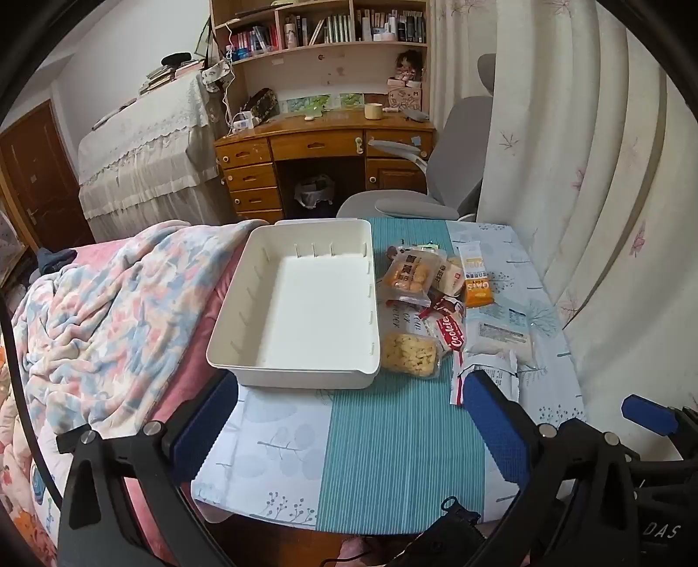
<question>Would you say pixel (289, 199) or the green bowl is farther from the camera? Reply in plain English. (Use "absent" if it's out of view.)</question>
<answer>absent</answer>
<question>Depth comparison between pixel (190, 230) and the biscuit bag at (405, 274): which is farther? Reply in plain English. (Use "absent" if it's out of view.)</question>
<answer>That's pixel (190, 230).</answer>
